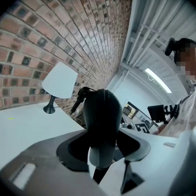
The distance separating the case near (102, 111) and point (52, 98) is roughly 1.4 feet.
The distance separating point (143, 80) and point (118, 91) is roughly 4.0 feet.
The distance separating point (58, 58) and point (142, 83) is roughly 9.4 feet.
The distance separating point (137, 86) and point (139, 77) is roughly 2.0 feet.
The range from the camera to point (118, 91) is 8.7 feet.
From where the picture was taken, point (137, 86) is about 8.0 feet away.
The camera's distance to point (52, 98) comes out to 1.2 feet.
Given point (143, 80) and the case near (102, 111), the farther one from the lens is point (143, 80).
